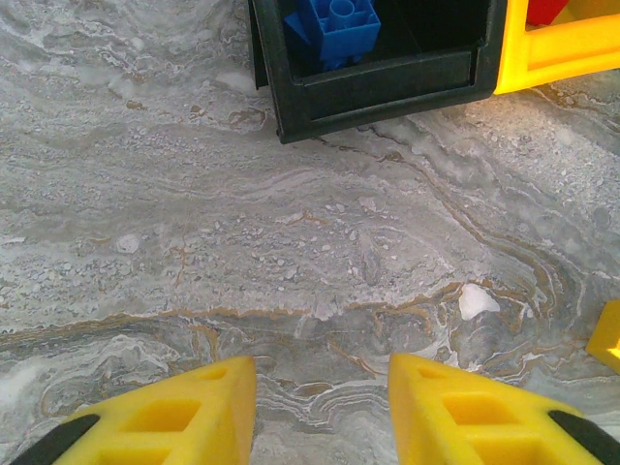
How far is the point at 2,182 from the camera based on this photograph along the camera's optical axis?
194 millimetres

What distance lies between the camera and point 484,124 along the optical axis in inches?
9.19

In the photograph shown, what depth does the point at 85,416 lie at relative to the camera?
64 millimetres

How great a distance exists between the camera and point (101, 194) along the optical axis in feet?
0.646

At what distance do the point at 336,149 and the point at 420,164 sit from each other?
0.163 ft

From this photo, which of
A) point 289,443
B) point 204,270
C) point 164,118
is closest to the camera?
point 289,443

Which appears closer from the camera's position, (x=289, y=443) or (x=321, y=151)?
(x=289, y=443)

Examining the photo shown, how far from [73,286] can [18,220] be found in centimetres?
4.6

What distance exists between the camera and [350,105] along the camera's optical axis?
0.187m

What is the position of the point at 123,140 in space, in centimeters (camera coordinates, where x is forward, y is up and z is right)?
(20.8, 5.1, -10.5)

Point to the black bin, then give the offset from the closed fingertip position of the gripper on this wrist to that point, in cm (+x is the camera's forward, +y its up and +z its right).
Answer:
(387, 82), offset (9.5, 11.0, 3.5)

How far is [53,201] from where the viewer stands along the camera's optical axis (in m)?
0.193

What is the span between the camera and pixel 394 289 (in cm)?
19.5

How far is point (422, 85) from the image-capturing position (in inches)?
7.64

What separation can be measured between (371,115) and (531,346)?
143 mm

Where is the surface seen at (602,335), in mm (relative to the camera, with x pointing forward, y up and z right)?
(189, -52, 145)

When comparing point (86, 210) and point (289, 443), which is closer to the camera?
point (289, 443)

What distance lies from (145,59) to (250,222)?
123 mm
